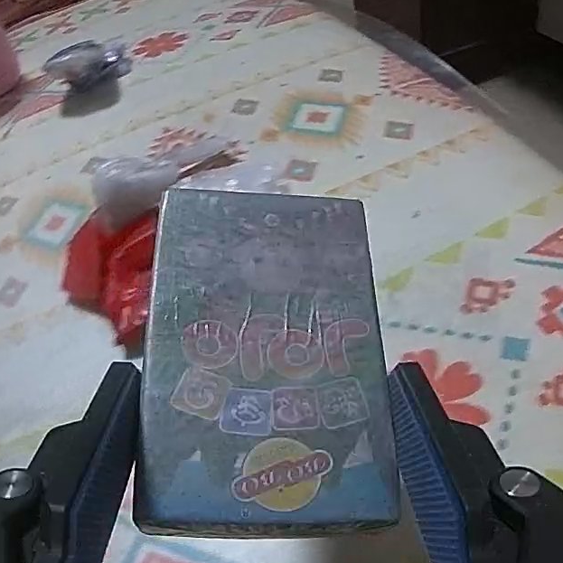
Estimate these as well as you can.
Query: In this gripper camera view, is the flat grey-blue box @ (267,353) narrow enough to fit between fingers that open to 7.3 cm?
Result: yep
Query: The small crumpled wrapper @ (86,64) is the destination. Which way should the flat grey-blue box @ (267,353) be pushed: left or right?
Result: left
Query: Compared with the flat grey-blue box @ (267,353), which side is the red wrapper @ (113,263) on in the image, left or right?
Result: left
